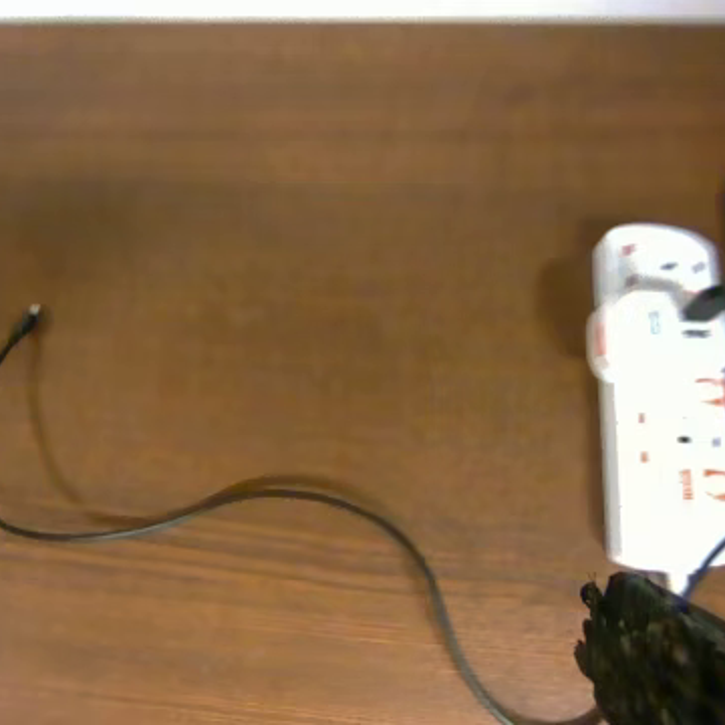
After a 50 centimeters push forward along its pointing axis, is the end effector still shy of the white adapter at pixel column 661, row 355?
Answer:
No
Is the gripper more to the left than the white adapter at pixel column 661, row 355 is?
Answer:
Yes
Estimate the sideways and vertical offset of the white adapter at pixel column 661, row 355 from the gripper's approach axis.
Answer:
Right: 20.0 centimeters, down: 7.3 centimeters
